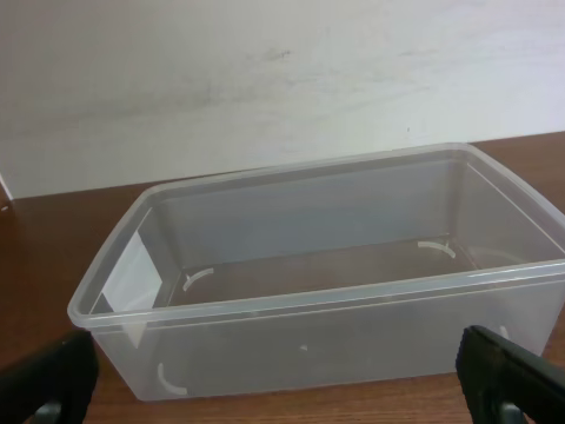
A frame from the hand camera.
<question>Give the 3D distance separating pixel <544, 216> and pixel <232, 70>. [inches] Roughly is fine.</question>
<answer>18 inches</answer>
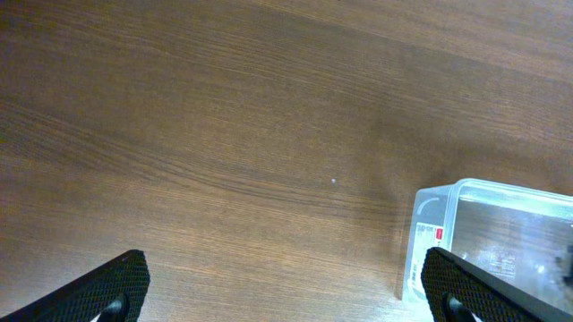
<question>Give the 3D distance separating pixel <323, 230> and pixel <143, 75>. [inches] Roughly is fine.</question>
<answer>13 inches</answer>
